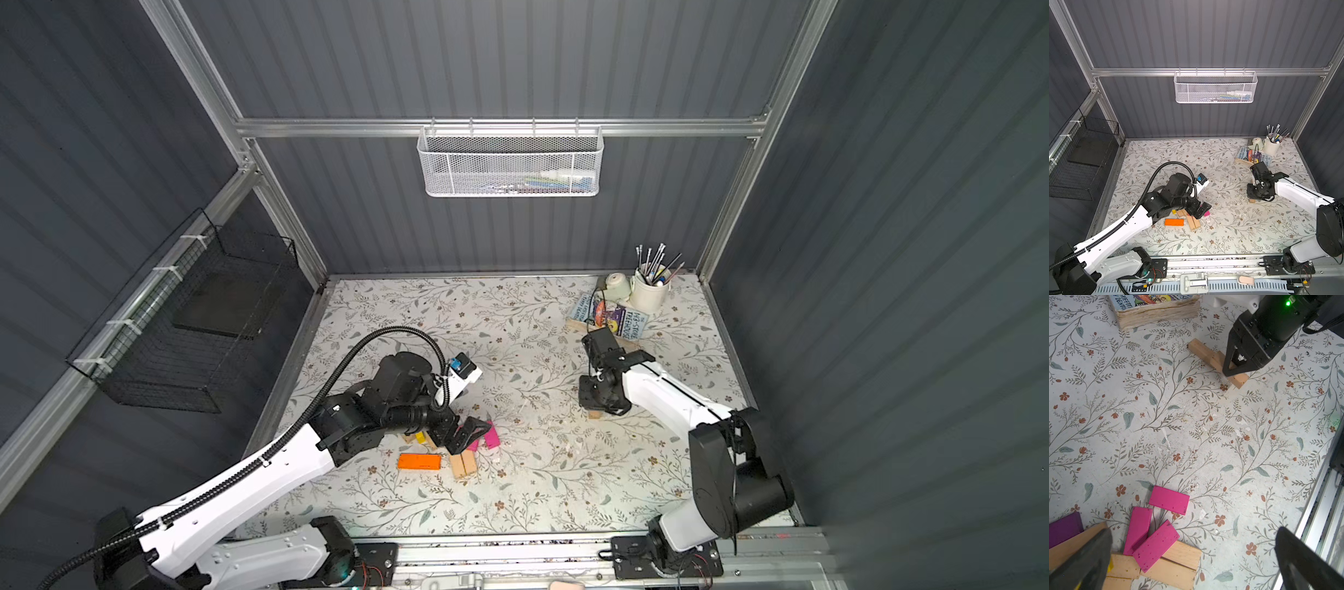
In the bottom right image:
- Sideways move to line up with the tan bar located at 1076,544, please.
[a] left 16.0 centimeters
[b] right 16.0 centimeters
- [a] left 16.0 centimeters
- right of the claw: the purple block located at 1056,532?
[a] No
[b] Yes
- [a] No
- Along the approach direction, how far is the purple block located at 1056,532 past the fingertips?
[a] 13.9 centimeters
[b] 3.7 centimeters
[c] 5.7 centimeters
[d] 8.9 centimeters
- [d] 8.9 centimeters
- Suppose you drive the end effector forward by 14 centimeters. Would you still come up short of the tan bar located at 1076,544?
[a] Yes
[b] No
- [b] No
